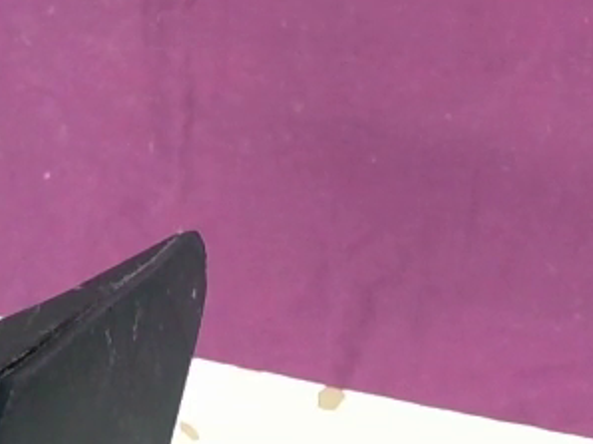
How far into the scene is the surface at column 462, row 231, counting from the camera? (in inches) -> 12.0 in
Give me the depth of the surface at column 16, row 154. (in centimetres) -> 36.8 cm
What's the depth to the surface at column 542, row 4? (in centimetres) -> 26.6 cm
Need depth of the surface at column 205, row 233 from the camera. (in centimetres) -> 34.8 cm
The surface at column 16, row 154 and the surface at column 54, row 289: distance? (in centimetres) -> 6.5 cm
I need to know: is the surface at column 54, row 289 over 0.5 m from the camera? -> no
